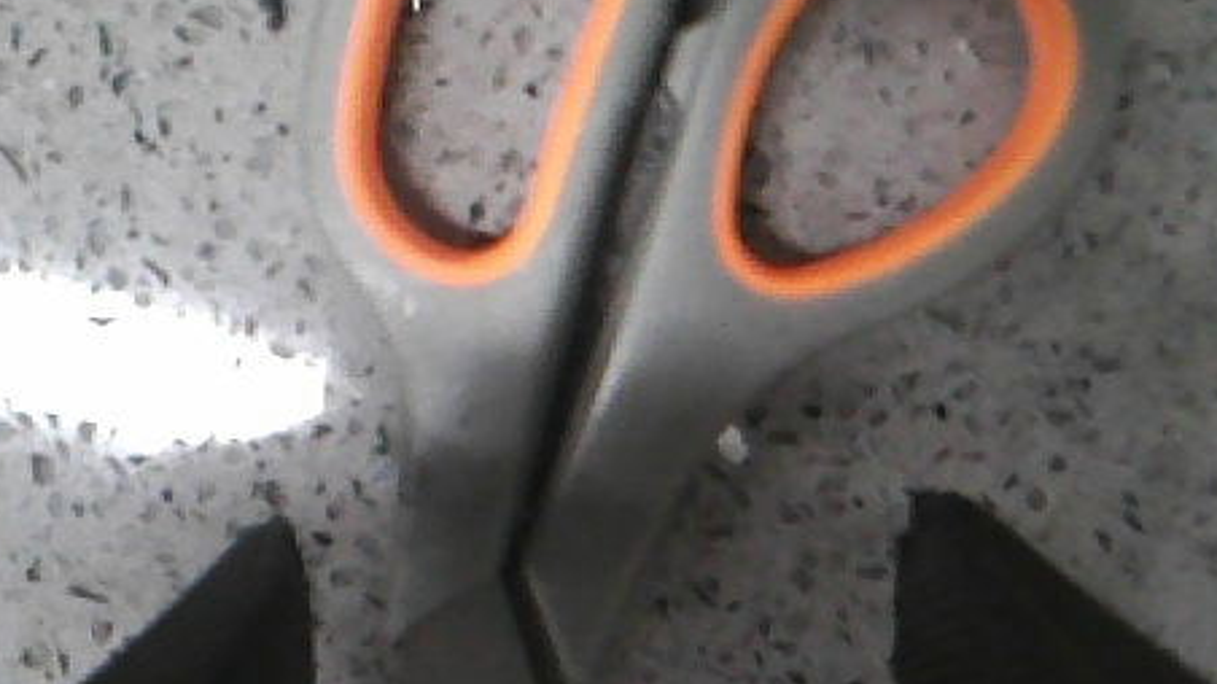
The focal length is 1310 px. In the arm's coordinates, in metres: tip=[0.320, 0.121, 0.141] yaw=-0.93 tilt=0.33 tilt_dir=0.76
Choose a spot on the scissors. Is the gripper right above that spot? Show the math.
Scissors: pixel (534, 507)
Spot straight below the gripper: (626, 554)
Error right in the image ≈ -0.009 m
Error up in the image ≈ 0.004 m
Image right, in the arm's axes = (cos(yaw), sin(yaw)) = (cos(-0.93), sin(-0.93)) = (0.598, -0.802)
Image up, in the arm's axes = (-sin(yaw), cos(yaw)) = (0.802, 0.598)
Move = error right · image right + error up · image up = -0.009 · (0.598, -0.802) + 0.004 · (0.802, 0.598) = (-0.002, 0.010) m
New position = tip + move = (0.320, 0.121) + (-0.002, 0.010) = (0.318, 0.131) m
Distance to move = √((-0.002)² + 0.010²) = 0.010 m
Lined up (within 0.02 m)? 0.010 < 0.02, so yes
